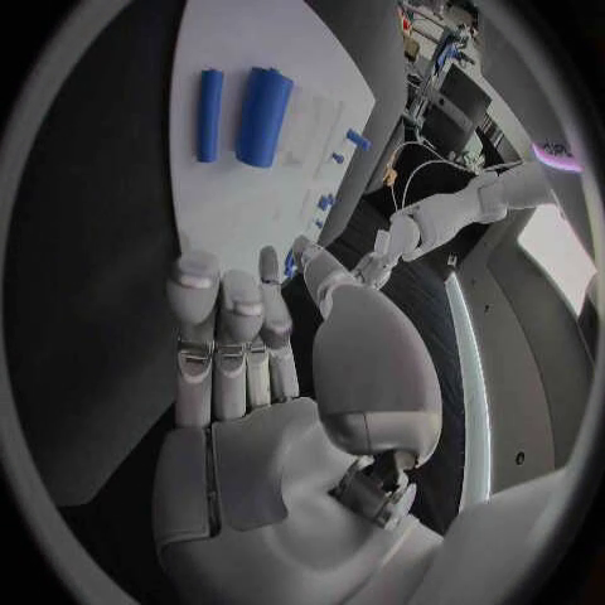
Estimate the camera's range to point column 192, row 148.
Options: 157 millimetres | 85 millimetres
85 millimetres
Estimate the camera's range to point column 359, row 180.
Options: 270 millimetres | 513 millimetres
513 millimetres
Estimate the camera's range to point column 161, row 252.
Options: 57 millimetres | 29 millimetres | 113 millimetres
113 millimetres
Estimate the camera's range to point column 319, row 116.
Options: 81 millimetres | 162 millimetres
162 millimetres
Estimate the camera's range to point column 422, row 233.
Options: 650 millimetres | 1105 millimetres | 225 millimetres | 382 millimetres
382 millimetres
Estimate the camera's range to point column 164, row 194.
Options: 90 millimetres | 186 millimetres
90 millimetres
